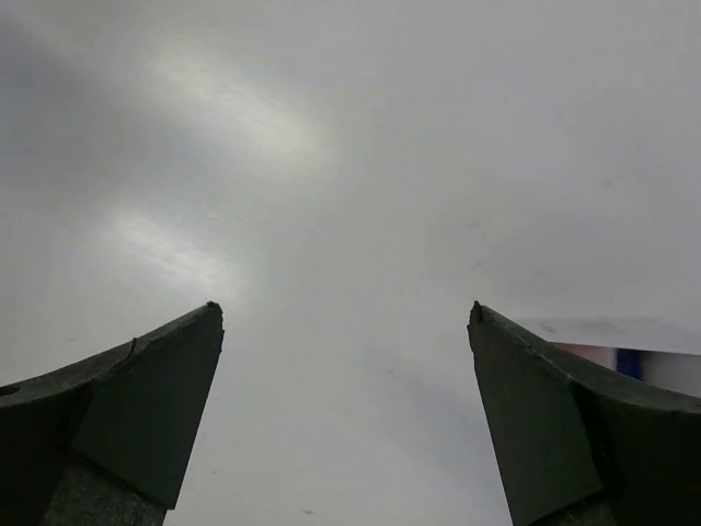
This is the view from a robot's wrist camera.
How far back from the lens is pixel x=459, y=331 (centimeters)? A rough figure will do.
38
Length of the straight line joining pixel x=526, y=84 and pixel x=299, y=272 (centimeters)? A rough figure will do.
25
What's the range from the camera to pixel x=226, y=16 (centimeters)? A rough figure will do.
36
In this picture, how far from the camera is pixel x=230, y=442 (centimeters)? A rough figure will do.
40
